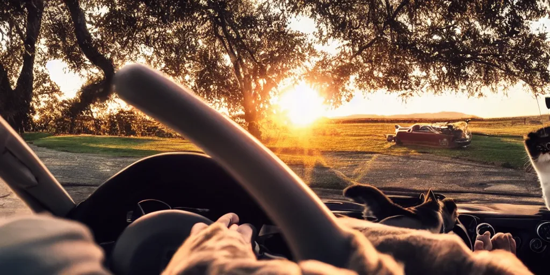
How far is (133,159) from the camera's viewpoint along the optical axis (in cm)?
1560

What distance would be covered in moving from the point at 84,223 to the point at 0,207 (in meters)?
7.25

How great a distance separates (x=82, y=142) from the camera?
60.7 ft

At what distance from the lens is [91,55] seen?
41.4 ft

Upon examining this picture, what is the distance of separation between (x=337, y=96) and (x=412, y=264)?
12.9 meters

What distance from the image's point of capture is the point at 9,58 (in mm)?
14164

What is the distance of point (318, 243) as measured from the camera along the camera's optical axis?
630 mm

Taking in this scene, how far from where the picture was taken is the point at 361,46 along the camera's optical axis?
42.2 feet

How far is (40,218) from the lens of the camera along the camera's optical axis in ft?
2.01

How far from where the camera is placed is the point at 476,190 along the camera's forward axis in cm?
1387

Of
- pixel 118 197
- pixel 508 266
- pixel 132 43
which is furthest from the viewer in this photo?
pixel 132 43

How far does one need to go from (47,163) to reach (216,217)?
14.8m

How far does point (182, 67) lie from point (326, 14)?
4539 millimetres

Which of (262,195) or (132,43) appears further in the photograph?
(132,43)

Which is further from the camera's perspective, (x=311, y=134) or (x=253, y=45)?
(x=311, y=134)

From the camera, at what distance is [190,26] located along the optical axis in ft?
39.2

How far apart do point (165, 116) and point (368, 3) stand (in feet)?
42.1

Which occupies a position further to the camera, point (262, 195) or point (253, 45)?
point (253, 45)

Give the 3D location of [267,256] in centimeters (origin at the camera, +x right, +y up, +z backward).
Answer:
(-2, -28, -109)

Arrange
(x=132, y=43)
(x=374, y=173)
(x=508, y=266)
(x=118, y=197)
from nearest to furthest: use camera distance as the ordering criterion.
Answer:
(x=508, y=266) → (x=118, y=197) → (x=132, y=43) → (x=374, y=173)

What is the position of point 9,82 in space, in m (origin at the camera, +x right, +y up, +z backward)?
(-8.03, 1.65, -13.73)

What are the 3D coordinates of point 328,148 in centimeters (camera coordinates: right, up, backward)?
(206, -42, -1748)

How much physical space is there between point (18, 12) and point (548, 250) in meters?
13.2
